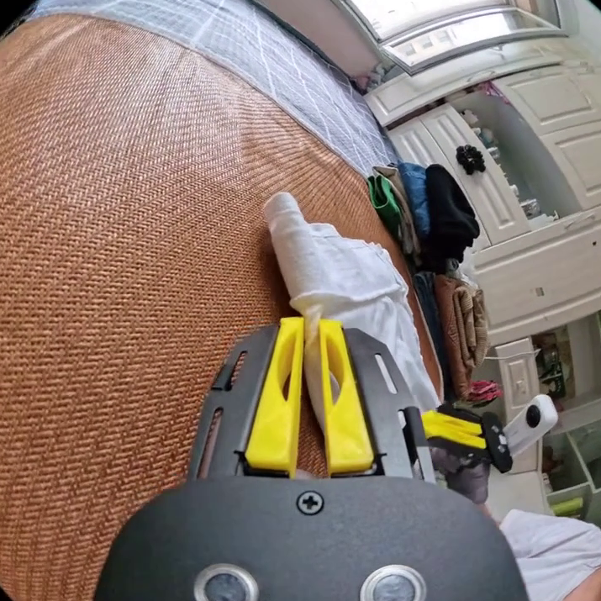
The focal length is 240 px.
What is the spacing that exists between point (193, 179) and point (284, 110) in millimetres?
560

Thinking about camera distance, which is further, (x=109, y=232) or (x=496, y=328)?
(x=496, y=328)

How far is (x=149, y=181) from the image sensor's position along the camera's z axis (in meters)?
0.23

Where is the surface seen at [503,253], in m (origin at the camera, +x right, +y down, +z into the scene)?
(1.973, -0.510, 1.779)

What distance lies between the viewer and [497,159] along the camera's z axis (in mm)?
1783

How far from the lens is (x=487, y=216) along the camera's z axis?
1.87 meters

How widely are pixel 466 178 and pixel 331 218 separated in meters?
2.48

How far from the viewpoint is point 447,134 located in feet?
6.85

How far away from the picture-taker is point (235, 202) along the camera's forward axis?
33.5 centimetres

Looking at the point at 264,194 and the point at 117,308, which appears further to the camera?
the point at 264,194

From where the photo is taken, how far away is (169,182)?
0.816 ft

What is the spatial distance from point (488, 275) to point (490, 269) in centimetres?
6.3

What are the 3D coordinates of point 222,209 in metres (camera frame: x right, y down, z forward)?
(-0.108, -0.126, 0.308)

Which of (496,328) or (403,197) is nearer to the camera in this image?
(403,197)

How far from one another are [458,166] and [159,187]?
296.5cm

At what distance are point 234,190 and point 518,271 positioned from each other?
2567 millimetres

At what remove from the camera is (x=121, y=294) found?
17.4cm

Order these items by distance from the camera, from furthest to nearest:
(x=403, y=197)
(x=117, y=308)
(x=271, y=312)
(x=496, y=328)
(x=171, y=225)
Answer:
(x=496, y=328), (x=403, y=197), (x=271, y=312), (x=171, y=225), (x=117, y=308)

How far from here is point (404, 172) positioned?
44.20 inches

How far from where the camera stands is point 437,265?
1174mm

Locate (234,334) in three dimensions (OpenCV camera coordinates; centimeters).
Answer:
(-7.3, 3.7, 25.4)

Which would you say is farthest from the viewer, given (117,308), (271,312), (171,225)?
(271,312)

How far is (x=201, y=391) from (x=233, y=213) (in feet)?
0.79
